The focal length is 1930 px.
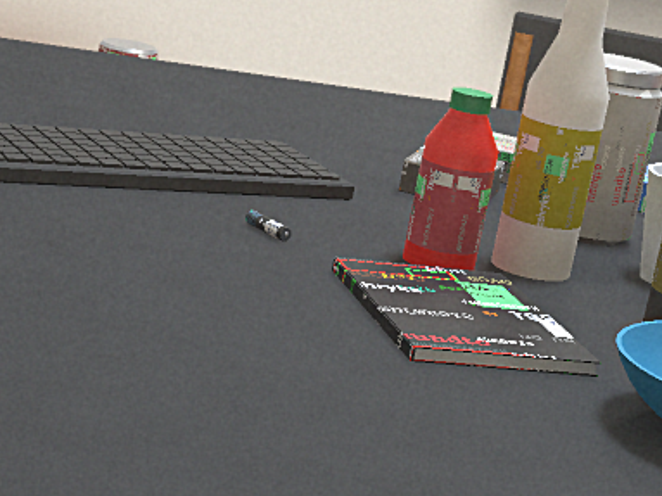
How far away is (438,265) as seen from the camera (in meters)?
1.397

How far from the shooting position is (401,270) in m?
1.347

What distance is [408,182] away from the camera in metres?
1.626

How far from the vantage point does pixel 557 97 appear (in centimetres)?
139.5

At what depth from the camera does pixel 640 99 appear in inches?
60.38

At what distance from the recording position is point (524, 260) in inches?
56.13

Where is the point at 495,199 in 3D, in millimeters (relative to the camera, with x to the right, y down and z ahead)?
(141, -42, 1665)

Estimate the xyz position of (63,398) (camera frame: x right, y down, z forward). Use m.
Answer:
(-0.142, 0.079, 1.014)

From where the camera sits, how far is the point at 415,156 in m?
1.640

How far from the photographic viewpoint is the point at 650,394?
1.105 metres

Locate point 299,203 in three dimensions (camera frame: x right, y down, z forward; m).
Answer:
(-0.025, -0.036, 1.527)

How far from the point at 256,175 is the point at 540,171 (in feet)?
0.799

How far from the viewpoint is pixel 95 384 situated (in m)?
1.043
